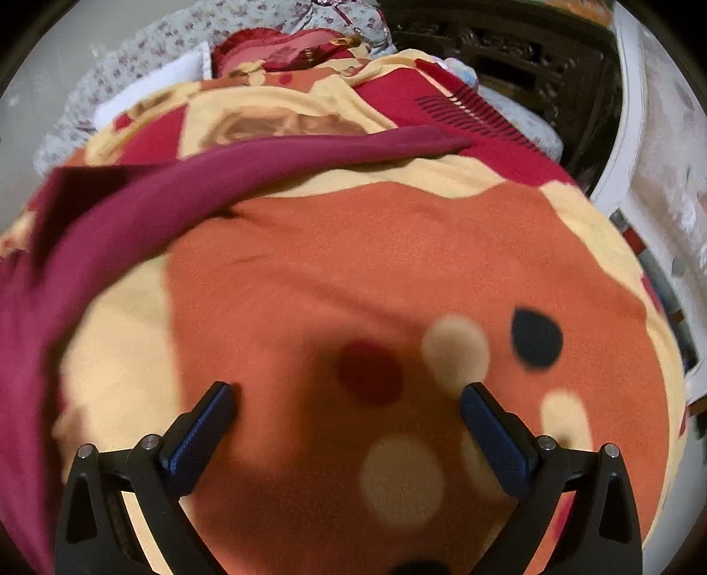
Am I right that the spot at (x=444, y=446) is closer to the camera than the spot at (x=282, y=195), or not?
yes
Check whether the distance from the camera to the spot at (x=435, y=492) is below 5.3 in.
yes
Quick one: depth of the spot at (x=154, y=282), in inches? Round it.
approximately 4 in
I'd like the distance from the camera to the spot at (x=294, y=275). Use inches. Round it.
approximately 5 in
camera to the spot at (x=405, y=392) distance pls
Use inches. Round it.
approximately 4 in
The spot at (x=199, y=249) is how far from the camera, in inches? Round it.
approximately 5 in
